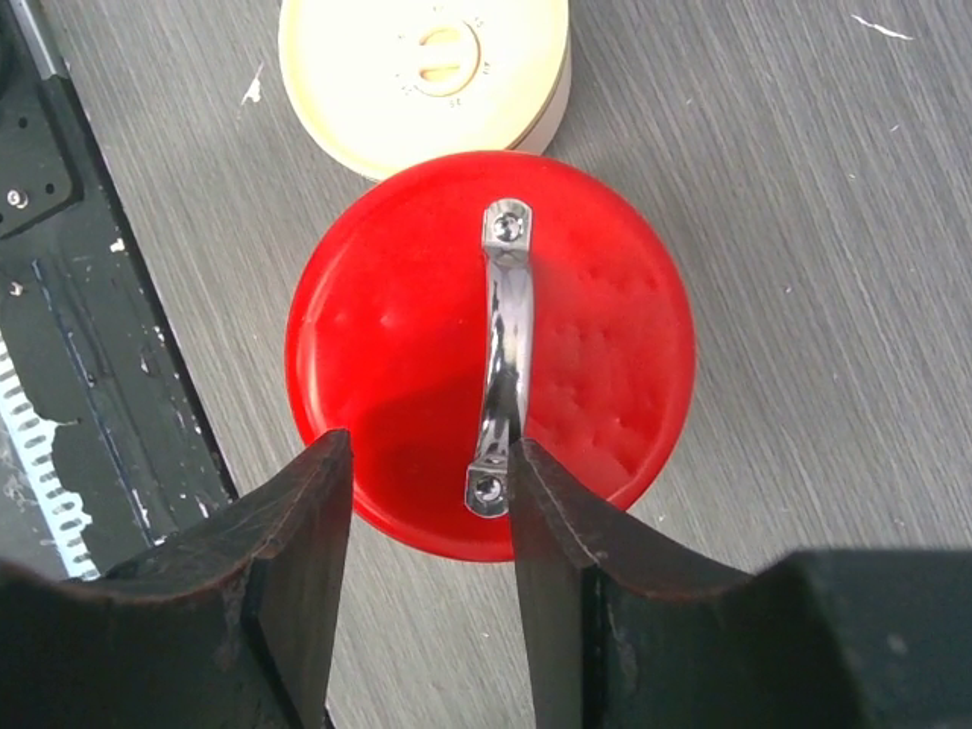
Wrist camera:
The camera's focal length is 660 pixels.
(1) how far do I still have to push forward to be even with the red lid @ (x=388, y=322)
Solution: 3.0 cm
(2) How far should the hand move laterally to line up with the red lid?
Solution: 0.9 cm left
